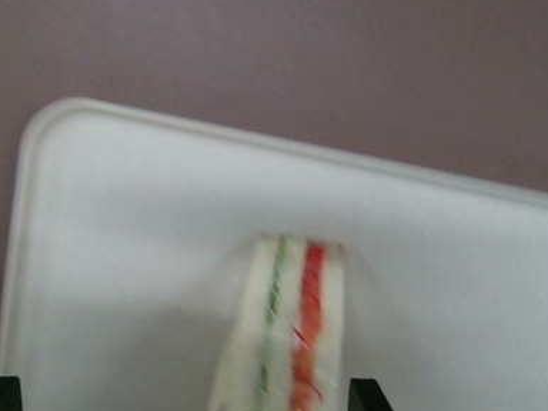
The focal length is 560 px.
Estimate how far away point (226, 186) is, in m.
0.308
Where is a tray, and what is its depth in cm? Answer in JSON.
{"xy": [113, 217], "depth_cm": 31.3}
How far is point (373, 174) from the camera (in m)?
0.303
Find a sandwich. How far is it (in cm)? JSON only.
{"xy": [284, 394], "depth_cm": 27.4}
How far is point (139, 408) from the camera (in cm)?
33.6
